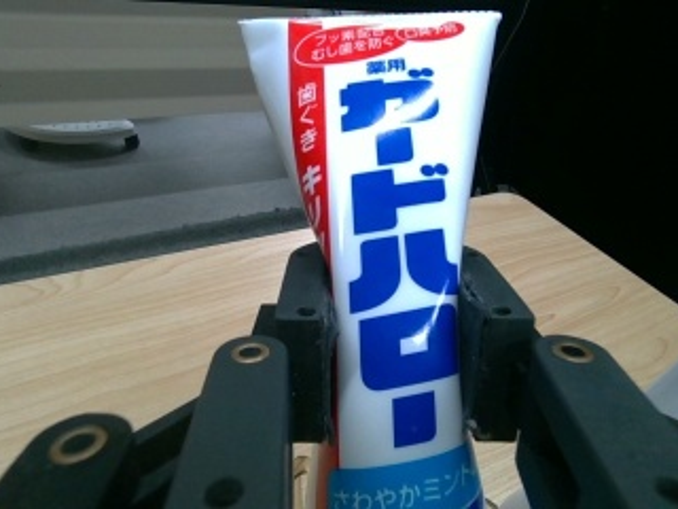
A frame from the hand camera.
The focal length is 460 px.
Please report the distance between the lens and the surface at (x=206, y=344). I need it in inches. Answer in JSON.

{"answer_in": 12.5}

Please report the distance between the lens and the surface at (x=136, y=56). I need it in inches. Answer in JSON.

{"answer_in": 43.0}

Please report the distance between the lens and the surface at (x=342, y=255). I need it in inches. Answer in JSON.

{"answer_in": 3.4}

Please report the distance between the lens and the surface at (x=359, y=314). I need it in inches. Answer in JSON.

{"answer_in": 3.4}

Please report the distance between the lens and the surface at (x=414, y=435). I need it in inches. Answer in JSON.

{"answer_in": 3.3}

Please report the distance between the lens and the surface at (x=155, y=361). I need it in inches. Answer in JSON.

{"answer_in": 11.9}

